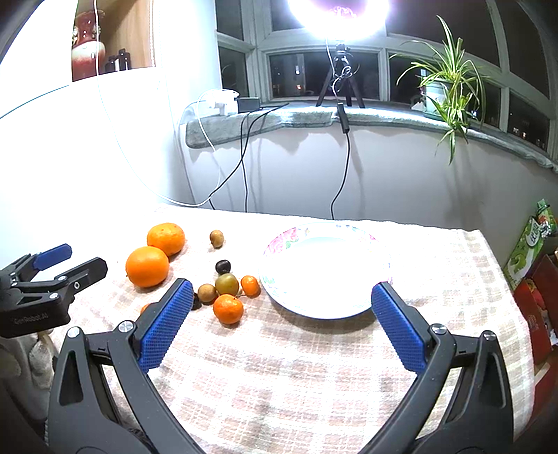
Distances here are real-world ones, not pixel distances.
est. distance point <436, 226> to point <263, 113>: 55.8 cm.
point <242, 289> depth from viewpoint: 27.8 cm.
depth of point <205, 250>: 36.4 cm.
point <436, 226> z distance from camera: 49.4 cm.
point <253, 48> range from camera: 93.8 cm.
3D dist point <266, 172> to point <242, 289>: 36.9 cm.
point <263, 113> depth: 47.7 cm.
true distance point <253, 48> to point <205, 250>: 118.9 cm.
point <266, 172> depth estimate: 57.1 cm.
